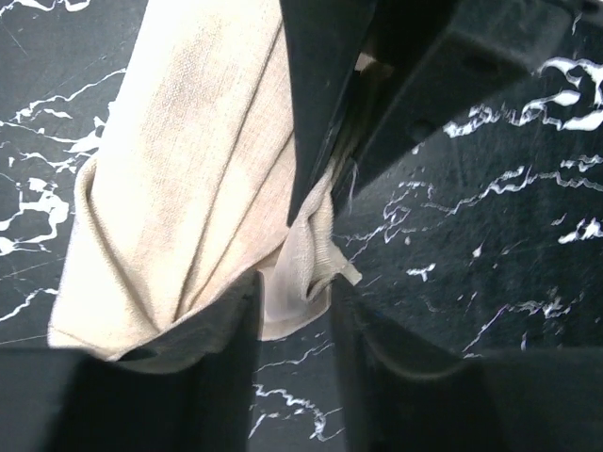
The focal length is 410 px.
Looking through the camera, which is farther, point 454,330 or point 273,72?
point 454,330

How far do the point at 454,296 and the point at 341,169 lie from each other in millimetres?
128

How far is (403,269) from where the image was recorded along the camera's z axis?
22.7 centimetres

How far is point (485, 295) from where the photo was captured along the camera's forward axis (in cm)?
23.6

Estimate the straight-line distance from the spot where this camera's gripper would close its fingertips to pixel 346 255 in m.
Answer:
0.077

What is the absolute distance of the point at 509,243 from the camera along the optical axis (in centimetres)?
23.4

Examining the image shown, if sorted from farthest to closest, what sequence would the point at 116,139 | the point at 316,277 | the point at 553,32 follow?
the point at 116,139 → the point at 316,277 → the point at 553,32

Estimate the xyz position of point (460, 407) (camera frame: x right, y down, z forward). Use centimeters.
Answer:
(1.4, 1.6, 3.5)

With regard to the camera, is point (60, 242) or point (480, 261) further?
point (480, 261)

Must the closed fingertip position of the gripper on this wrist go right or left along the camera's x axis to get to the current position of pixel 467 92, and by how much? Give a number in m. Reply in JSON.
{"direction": "right", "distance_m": 0.042}

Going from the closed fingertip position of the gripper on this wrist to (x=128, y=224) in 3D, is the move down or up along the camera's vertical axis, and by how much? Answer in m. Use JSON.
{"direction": "up", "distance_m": 0.020}

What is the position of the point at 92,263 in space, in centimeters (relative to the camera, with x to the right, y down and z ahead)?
(-9.2, 1.6, 17.7)

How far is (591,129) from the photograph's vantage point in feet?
0.763

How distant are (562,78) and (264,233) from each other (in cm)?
18.7

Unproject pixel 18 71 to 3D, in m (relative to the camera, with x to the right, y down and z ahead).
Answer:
(-0.133, -0.072, 0.189)

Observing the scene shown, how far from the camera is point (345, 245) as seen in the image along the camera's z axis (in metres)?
0.221

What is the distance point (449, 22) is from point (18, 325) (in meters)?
0.230

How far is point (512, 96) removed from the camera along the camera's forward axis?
8.81 inches

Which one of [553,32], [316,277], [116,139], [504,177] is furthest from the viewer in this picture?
[504,177]

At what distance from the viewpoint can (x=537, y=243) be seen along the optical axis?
0.237m

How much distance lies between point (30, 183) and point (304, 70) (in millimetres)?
158

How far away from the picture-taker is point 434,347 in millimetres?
84

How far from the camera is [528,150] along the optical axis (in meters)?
0.229

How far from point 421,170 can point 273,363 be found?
133 mm

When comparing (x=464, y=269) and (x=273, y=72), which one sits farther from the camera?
(x=464, y=269)

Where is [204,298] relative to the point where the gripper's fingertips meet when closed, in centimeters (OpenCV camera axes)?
(-4.5, 1.6, 5.0)

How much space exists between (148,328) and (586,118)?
0.261 metres
